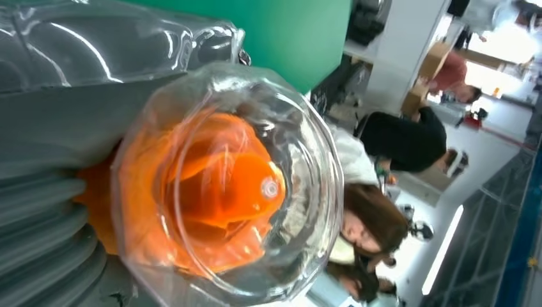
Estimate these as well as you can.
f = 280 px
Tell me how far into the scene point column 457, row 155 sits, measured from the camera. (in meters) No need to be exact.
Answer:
1.66
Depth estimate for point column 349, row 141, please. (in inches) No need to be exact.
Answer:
37
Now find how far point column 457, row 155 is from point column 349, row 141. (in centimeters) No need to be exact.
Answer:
113
